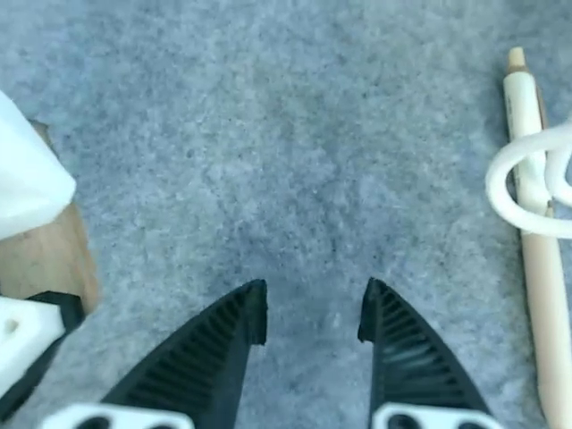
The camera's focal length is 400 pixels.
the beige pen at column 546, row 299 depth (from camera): 0.136m
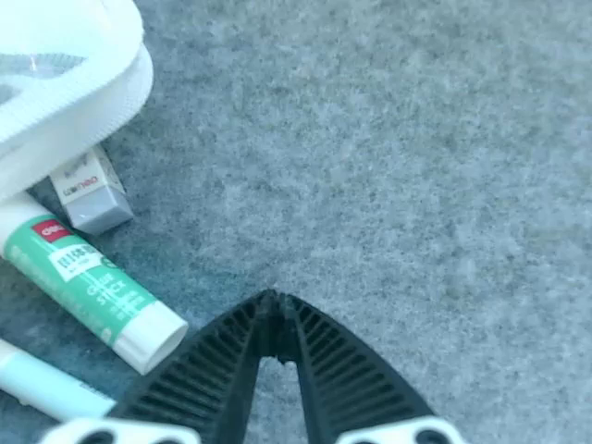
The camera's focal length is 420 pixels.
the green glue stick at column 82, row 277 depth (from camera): 0.130m
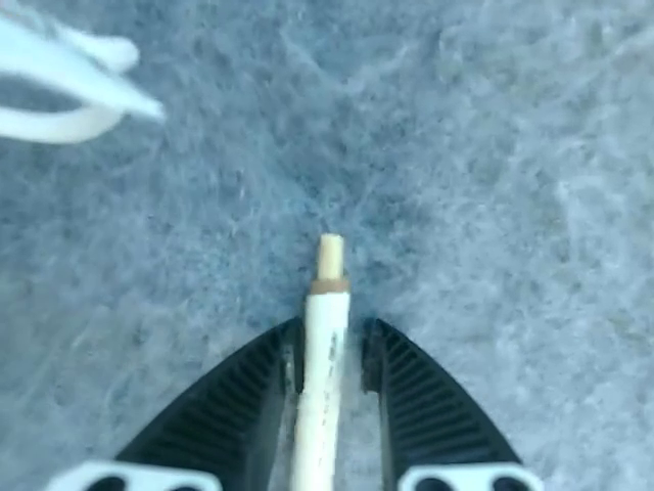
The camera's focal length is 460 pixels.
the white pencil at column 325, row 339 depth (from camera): 0.118m
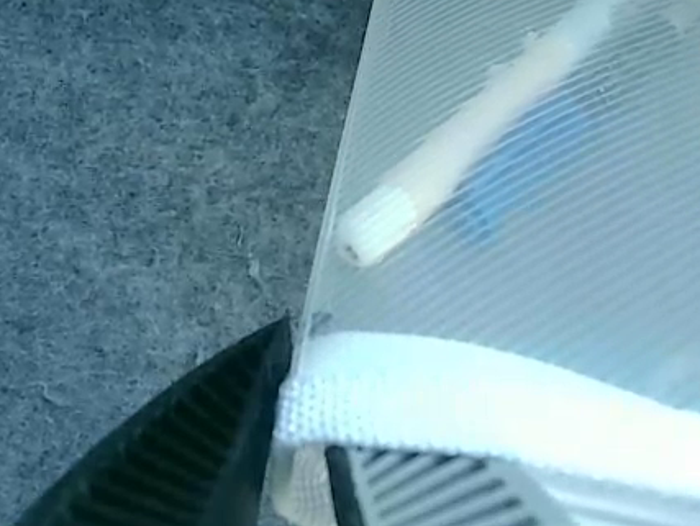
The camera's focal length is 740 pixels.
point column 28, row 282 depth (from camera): 0.244m
